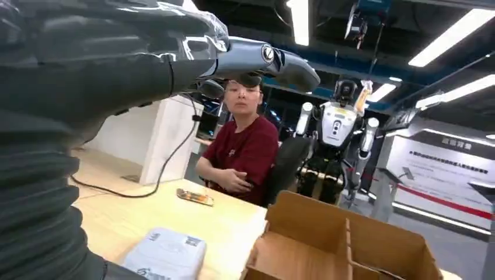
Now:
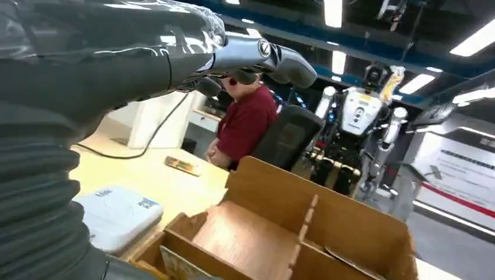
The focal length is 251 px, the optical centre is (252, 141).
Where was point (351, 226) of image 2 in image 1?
[379, 241]
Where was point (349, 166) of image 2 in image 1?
[332, 176]
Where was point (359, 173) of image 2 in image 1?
[342, 182]
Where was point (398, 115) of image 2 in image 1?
[372, 125]
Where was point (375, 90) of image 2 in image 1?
[348, 103]
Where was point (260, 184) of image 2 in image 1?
[298, 213]
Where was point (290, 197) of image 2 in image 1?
[326, 222]
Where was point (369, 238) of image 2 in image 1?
[395, 249]
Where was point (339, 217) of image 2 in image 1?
[369, 235]
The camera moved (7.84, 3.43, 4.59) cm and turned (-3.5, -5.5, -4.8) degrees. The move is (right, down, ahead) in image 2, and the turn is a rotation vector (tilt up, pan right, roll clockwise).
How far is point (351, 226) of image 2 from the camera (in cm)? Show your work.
In image 1: (379, 241)
Lens distortion: small
Without the rotation = (379, 241) rotated by (3.5, 5.5, 4.8) degrees = (399, 240)
Shift in x = 399 - 351 = 48 px
Pixels from centre = 399 - 252 = 147 px
Depth = (focal length * move right - pixels from centre * move ahead) / shift = (251 * 7.84 - 147 * 4.59) / 48 = (1967.84 - 674.73) / 48 = 1293.11 / 48 = 26.9 cm
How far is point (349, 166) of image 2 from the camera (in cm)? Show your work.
In image 1: (332, 176)
Lens distortion: small
Without the rotation = (332, 176) rotated by (3.5, 5.5, 4.8) degrees = (356, 169)
Shift in x = 356 - 349 = 7 px, too small to triangulate
Depth ≈ 206.3 cm
